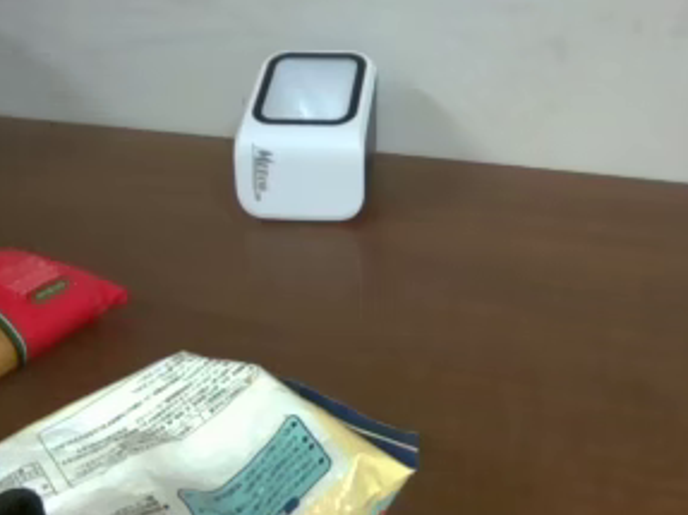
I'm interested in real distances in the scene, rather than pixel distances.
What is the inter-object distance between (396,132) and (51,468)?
425 mm

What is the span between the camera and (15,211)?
1.963 ft

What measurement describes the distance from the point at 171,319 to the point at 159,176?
0.716 ft

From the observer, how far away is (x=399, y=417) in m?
0.372

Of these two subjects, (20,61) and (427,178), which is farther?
(20,61)

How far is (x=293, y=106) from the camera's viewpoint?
0.560 meters

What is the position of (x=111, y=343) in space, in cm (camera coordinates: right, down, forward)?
(-12.5, 4.7, 44.1)

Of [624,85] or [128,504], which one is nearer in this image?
[128,504]

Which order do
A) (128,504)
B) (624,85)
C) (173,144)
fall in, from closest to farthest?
(128,504) < (624,85) < (173,144)

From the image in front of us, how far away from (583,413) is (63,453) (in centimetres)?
22.8

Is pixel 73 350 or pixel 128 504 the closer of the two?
pixel 128 504

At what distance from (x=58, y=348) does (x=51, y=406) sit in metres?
0.049

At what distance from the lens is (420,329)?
43.6 cm

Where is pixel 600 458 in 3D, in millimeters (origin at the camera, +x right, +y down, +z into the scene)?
(115, 90, 339)

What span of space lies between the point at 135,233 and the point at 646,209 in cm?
36.5

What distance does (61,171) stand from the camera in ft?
2.165

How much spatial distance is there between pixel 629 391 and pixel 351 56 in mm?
342

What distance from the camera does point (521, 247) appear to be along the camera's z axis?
0.511m

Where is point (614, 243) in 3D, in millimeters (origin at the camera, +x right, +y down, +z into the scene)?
(184, -10, 511)

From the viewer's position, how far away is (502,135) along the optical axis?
622 millimetres

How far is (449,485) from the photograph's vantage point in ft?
1.092

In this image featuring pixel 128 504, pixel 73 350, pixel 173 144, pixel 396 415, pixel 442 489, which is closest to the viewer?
pixel 128 504

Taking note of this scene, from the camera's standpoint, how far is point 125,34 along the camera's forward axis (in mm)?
701
